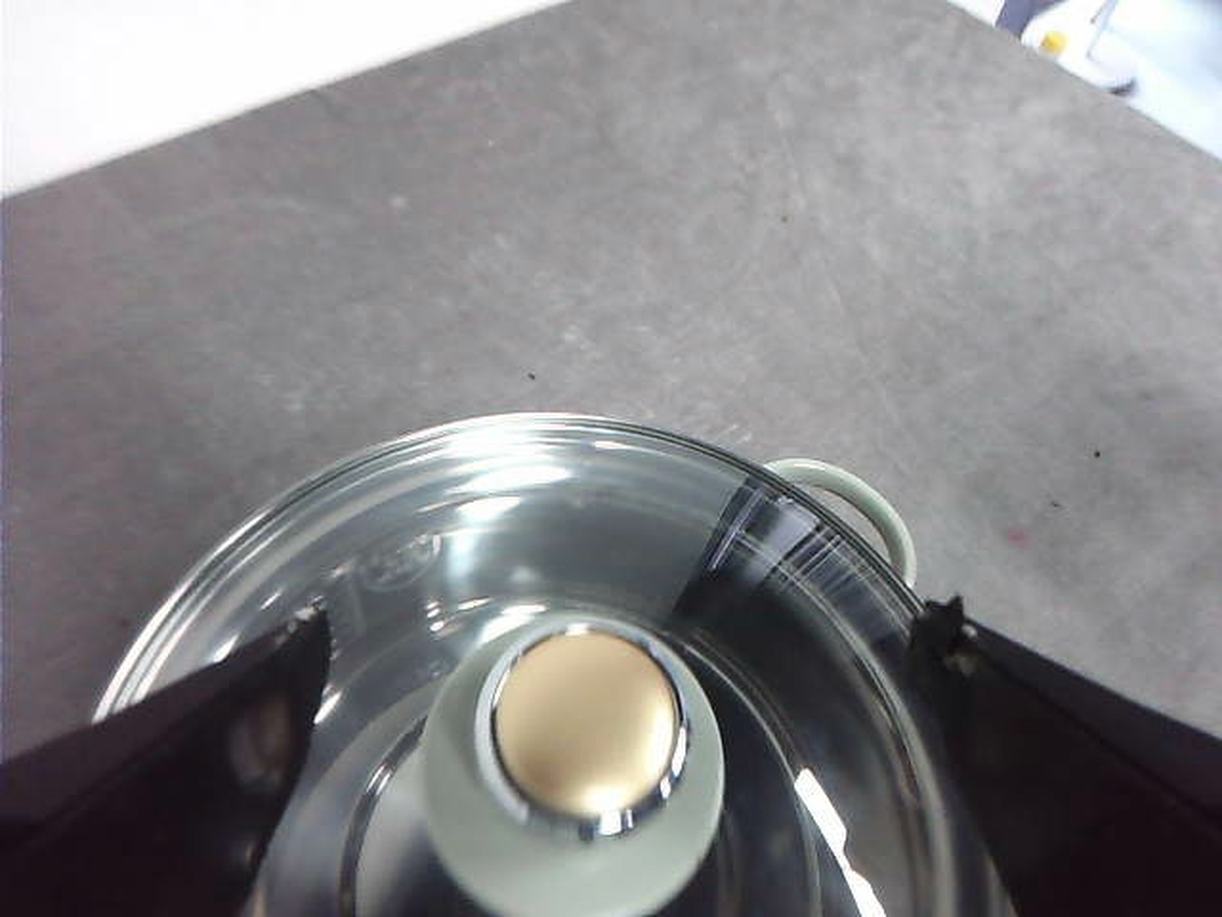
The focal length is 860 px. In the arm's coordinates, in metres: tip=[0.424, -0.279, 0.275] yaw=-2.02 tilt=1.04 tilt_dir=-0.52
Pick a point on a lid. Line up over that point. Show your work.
Lid: pixel (617, 696)
Where the gripper would land: (593, 779)
Error right in the image ≈ 0.005 m
Error up in the image ≈ 0.018 m
Image right, in the arm's axes = (cos(yaw), sin(yaw)) = (cos(-2.02), sin(-2.02)) = (-0.434, -0.901)
Image up, in the arm's axes = (-sin(yaw), cos(yaw)) = (0.901, -0.434)
Move = error right × image right + error up × image up = 0.005 × (-0.434, -0.901) + 0.018 × (0.901, -0.434) = (0.014, -0.012) m
Target = tip + move = (0.424, -0.279) + (0.014, -0.012) = (0.438, -0.291) m
Distance to move = √(0.014² + (-0.012)²) = 0.018 m
Lined up before the move (within 0.02 m)? 0.018 < 0.02, so yes
